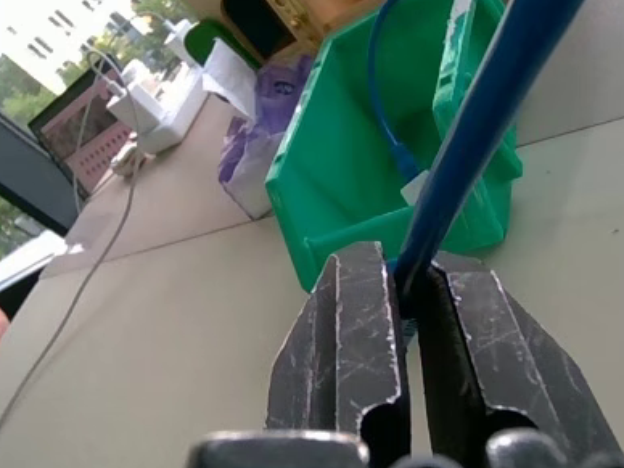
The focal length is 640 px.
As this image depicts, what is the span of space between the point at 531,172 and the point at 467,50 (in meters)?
0.073

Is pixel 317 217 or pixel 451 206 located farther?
pixel 317 217

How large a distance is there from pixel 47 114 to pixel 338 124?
1.018m

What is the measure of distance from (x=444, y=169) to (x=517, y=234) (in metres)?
0.259

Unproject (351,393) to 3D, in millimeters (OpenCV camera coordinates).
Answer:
(4, 16, 62)

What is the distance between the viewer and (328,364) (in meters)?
0.067

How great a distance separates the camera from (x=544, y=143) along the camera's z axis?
33.6cm

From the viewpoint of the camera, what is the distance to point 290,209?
1.142 feet

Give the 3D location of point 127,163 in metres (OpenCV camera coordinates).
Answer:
(-0.237, -0.092, 0.837)

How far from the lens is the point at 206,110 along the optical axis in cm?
80.9

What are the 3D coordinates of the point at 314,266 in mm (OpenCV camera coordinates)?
(3, 17, 344)

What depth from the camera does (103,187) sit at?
88.8 centimetres

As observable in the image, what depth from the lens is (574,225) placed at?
0.286m

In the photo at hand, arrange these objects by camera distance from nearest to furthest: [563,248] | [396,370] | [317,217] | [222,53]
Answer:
[396,370] < [563,248] < [317,217] < [222,53]

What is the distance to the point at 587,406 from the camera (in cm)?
6.2

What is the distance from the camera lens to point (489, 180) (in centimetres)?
30.1

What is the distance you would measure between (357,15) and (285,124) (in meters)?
0.130

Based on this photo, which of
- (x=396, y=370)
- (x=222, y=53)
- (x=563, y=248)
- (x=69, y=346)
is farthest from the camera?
(x=69, y=346)

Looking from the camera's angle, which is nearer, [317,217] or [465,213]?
[465,213]

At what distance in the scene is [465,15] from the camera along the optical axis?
1.069 feet

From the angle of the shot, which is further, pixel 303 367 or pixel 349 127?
pixel 349 127

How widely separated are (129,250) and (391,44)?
39.9cm

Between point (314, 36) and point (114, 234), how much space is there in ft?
1.141
